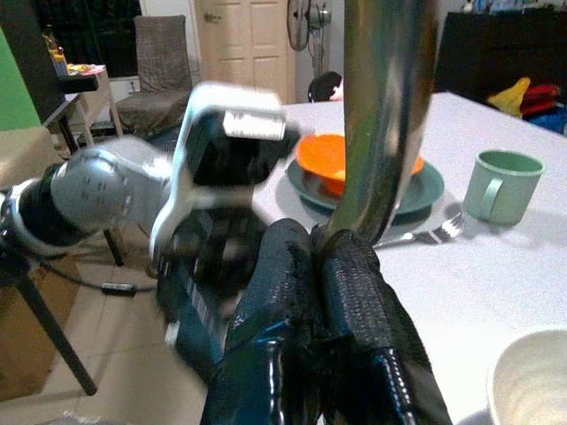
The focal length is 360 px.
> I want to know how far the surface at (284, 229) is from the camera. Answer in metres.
0.082 m
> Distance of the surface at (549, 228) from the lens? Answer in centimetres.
45.8 cm
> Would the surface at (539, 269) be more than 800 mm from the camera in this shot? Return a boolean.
false
